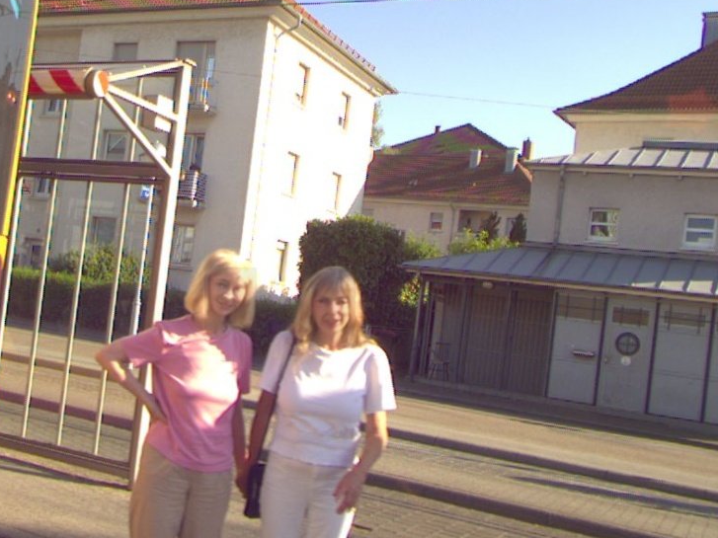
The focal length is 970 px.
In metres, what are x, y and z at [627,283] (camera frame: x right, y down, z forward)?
(5.45, 0.31, 22.09)

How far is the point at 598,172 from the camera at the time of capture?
80.5 ft

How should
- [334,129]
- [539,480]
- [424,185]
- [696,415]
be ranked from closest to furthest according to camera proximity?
[539,480]
[696,415]
[334,129]
[424,185]

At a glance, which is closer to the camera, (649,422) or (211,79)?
(649,422)

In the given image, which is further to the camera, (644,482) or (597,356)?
(597,356)

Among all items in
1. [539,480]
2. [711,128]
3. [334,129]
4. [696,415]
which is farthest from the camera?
[711,128]

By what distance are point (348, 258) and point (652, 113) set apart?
18.6 meters

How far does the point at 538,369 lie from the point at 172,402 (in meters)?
21.8

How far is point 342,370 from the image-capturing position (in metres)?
3.61

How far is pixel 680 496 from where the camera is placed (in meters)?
11.9

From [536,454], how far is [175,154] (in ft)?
26.0

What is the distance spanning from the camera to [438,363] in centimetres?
2351

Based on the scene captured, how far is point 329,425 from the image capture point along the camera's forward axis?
139 inches

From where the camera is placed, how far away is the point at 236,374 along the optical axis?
3.57 m

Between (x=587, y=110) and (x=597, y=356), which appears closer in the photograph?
(x=597, y=356)

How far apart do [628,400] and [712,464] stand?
593cm

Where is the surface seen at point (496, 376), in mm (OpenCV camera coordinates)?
(3181, 2525, 24968)

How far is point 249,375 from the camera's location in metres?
3.70

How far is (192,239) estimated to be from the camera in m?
30.8

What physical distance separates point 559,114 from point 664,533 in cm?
3418

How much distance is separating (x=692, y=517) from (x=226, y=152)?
73.3ft

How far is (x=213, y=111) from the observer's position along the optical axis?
30.7 meters

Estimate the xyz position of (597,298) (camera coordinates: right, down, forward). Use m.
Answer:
(4.94, 0.62, 22.53)
